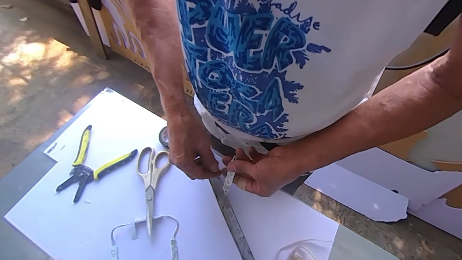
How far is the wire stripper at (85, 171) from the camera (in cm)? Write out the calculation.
Edges: (91, 125), (55, 191)
Physical size ≈ 17.0 cm
Size in pixels = √((91 − 55)² + (191 − 125)²) = 75 px
Focal length ≈ 220 px
Distance = focal length × physical size ÷ size in pixels = 220 × 17.0 ÷ 75 = 49.9 cm
